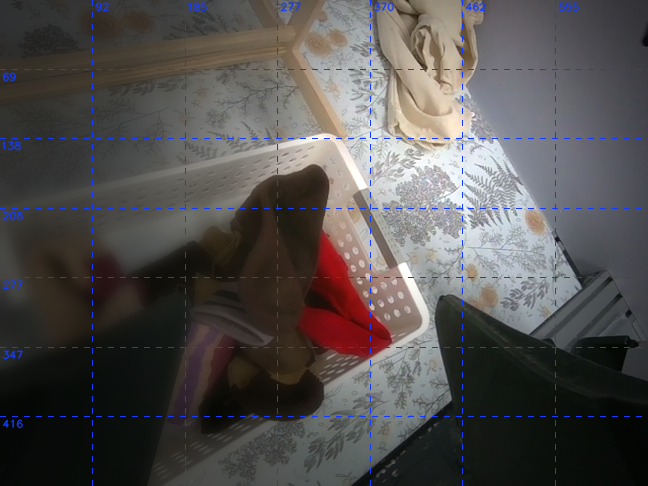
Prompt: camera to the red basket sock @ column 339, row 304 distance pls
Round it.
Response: 39 cm

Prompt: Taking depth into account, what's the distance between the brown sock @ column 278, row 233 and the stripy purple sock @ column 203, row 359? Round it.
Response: 11 cm

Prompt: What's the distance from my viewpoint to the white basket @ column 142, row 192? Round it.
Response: 34 cm

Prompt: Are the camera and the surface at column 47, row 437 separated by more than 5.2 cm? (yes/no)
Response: yes

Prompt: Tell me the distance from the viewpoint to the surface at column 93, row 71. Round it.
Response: 40 cm

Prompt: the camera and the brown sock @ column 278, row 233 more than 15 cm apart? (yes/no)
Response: yes

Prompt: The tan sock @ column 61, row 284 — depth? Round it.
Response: 30 cm

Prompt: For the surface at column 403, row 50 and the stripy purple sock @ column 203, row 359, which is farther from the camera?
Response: the surface at column 403, row 50

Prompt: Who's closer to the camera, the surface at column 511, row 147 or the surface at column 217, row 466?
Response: the surface at column 217, row 466

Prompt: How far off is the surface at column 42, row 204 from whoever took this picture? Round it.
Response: 29 cm

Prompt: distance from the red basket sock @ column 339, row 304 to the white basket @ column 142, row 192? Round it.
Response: 19 cm

